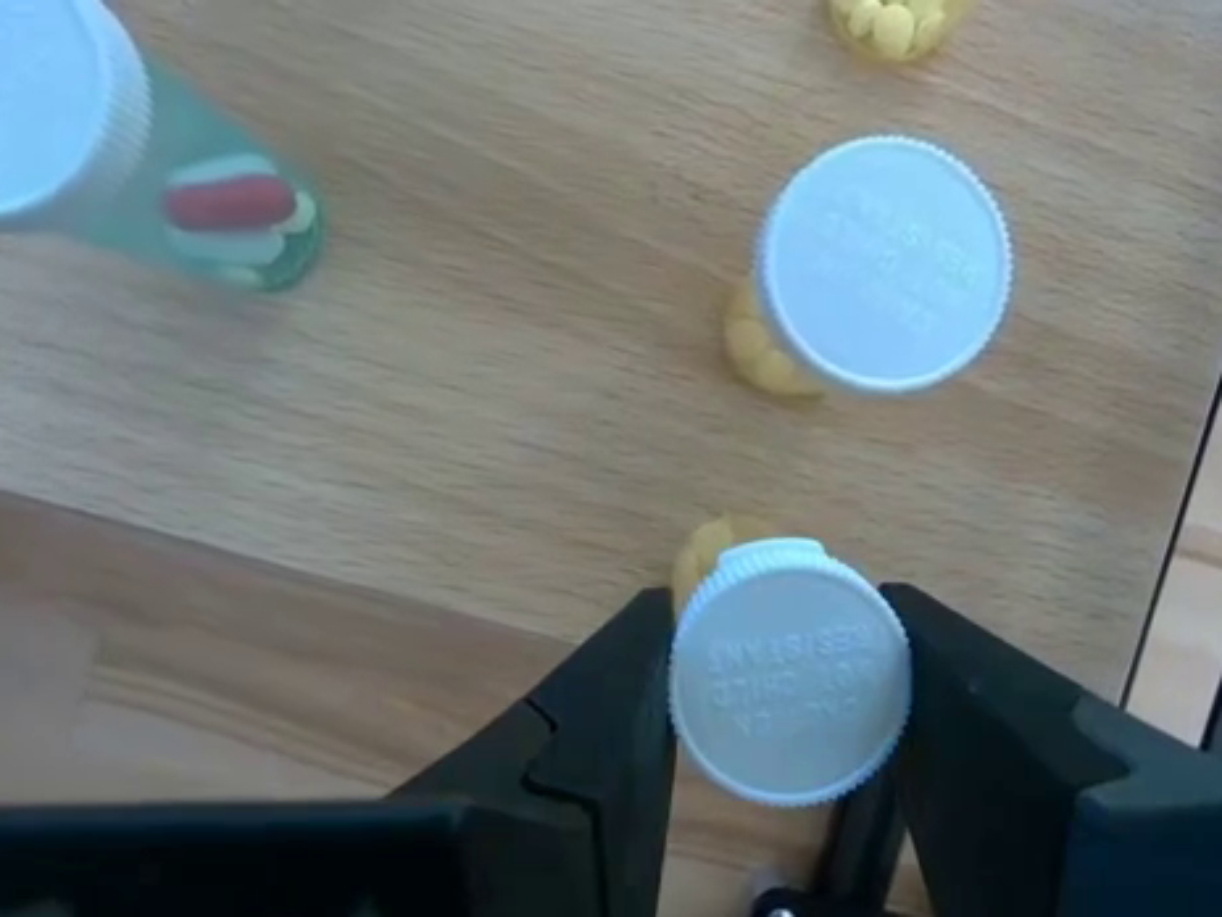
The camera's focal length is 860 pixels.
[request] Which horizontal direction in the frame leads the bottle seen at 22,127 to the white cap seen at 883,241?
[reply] right
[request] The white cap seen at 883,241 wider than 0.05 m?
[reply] no
